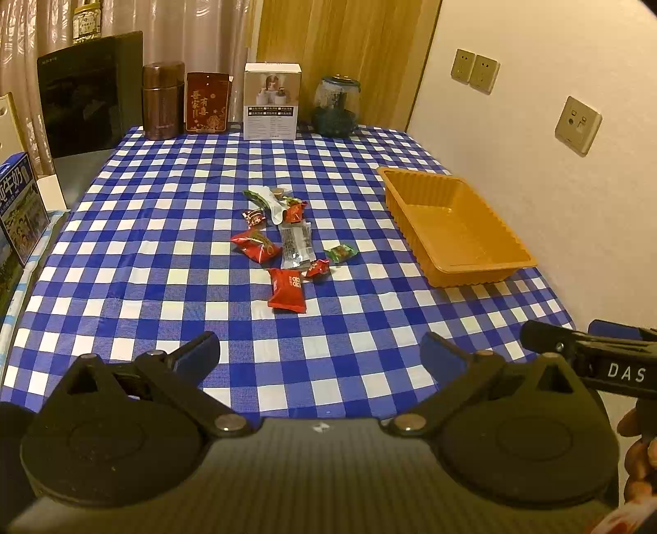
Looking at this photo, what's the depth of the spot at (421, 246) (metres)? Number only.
0.427
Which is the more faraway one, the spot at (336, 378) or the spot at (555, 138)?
spot at (555, 138)
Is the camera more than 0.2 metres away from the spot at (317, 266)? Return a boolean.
true
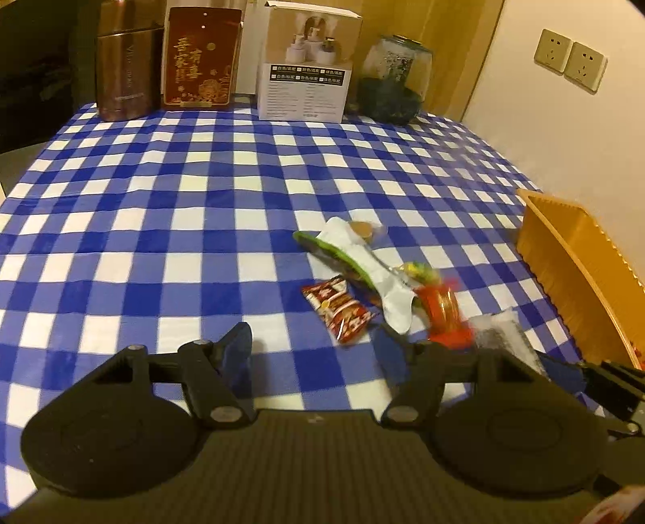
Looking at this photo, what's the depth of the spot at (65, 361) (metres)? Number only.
0.127
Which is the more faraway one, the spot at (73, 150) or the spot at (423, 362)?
spot at (73, 150)
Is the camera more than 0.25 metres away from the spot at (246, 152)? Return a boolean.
true
